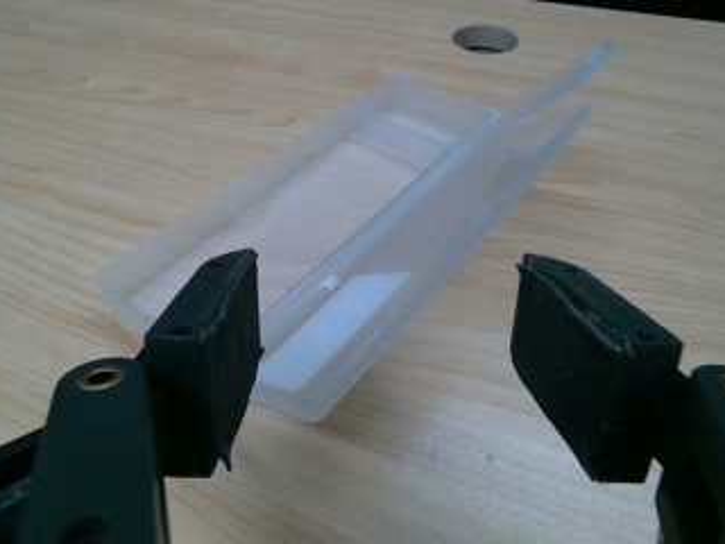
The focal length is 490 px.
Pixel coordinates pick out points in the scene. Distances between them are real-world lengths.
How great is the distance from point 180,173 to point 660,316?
0.815 ft

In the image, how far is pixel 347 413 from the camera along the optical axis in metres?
0.182

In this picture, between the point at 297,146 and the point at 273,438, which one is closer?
the point at 273,438

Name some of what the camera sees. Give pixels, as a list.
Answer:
- clear plastic case (354,252)

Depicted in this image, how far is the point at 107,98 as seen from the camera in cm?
32.9

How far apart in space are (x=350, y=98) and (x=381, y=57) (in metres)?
0.061

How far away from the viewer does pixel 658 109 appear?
1.026ft

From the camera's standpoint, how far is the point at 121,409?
2.38 inches

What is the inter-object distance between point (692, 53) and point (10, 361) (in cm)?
45.9

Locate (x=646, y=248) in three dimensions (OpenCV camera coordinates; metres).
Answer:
(0.134, -0.011, 0.235)

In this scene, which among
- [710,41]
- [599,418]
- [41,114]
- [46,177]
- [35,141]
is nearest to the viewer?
[599,418]

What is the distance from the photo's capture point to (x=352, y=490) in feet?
0.537

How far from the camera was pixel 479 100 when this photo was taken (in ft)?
1.056

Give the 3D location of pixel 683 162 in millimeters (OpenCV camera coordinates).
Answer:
(178, -61, 277)

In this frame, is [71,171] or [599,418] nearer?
[599,418]

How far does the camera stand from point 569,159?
0.280 meters

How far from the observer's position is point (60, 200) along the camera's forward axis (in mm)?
261

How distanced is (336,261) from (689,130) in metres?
0.234
